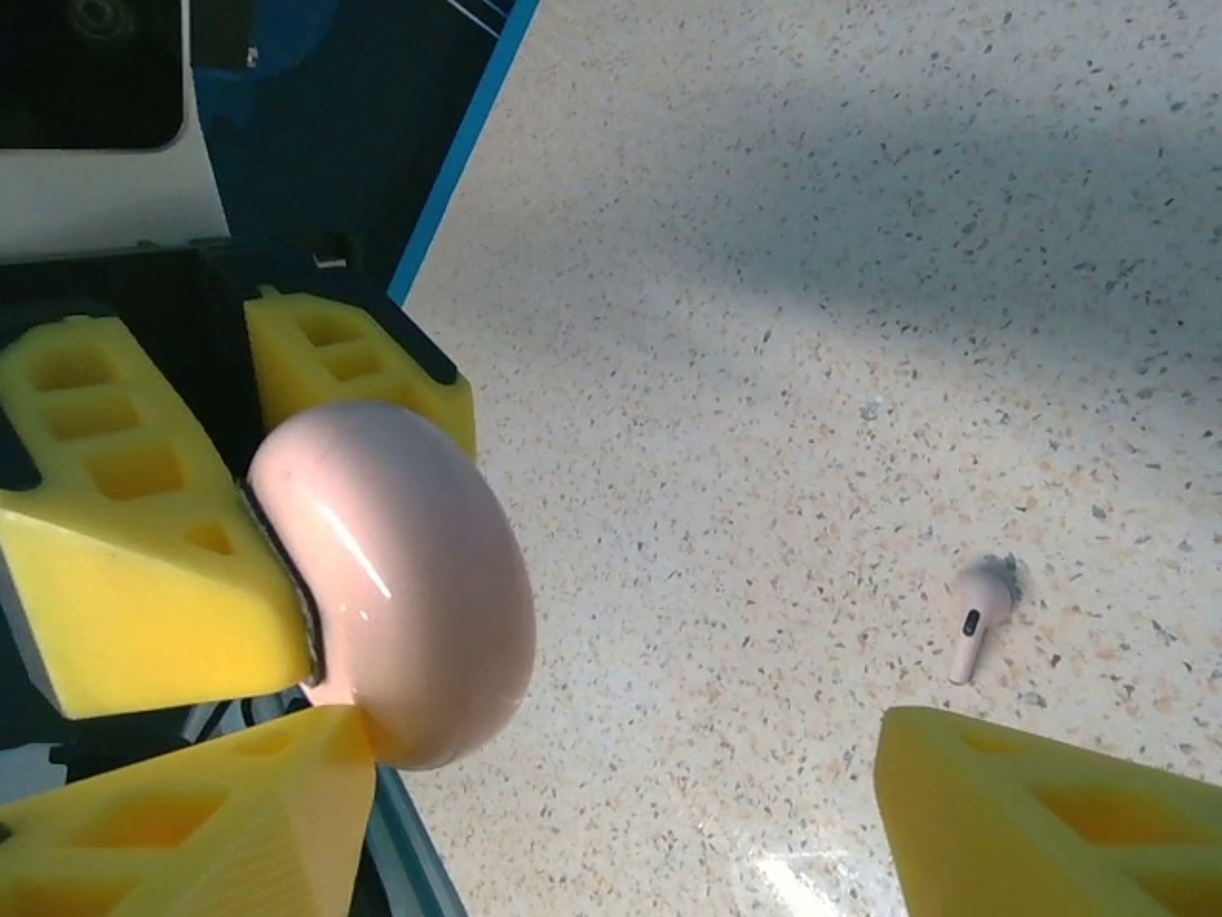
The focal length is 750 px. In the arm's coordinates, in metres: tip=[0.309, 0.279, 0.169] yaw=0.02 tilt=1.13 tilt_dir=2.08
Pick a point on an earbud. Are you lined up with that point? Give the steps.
Earbud: pixel (986, 600)
Going straight down, the gripper lands at: (1053, 787)
Error right in the image: about -0.001 m
Error up in the image: about 0.048 m
Image right, in the arm's axes = (cos(yaw), sin(yaw)) = (cos(0.02), sin(0.02)) = (1.000, 0.020)
Image up, in the arm's axes = (-sin(yaw), cos(yaw)) = (-0.020, 1.000)
Move = error right * image right + error up * image up = -0.001 * (1.000, 0.020) + 0.048 * (-0.020, 1.000) = (-0.002, 0.048) m
Target = tip + move = (0.309, 0.279) + (-0.002, 0.048) = (0.307, 0.327) m
Distance to move = sqrt((-0.002)^2 + 0.048^2) = 0.048 m
Lined up (within 0.02 m)? 0.048 >= 0.02, so no
